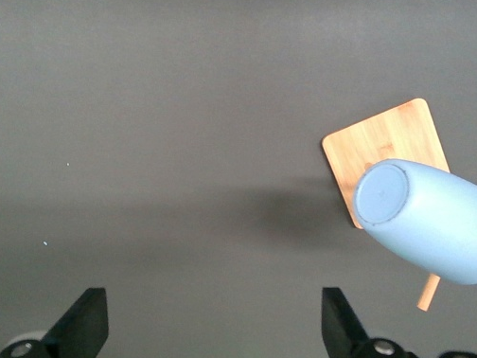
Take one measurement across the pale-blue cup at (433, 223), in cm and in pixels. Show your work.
Physical span ≈ 6.6 cm
Endpoints: (414, 262), (457, 176)
Span in the image = √((457 - 414)² + (262 - 176)²) = 96 px
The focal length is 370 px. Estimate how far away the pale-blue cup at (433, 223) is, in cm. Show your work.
Depth = focal length × physical span / span in the image = 370 × 6.6 / 96 = 25.4 cm
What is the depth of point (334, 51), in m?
0.522
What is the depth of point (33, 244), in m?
0.627
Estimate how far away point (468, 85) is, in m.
0.516
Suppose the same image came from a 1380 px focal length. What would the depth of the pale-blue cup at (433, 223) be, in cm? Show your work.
Depth = focal length × physical span / span in the image = 1380 × 6.6 / 96 = 94.9 cm
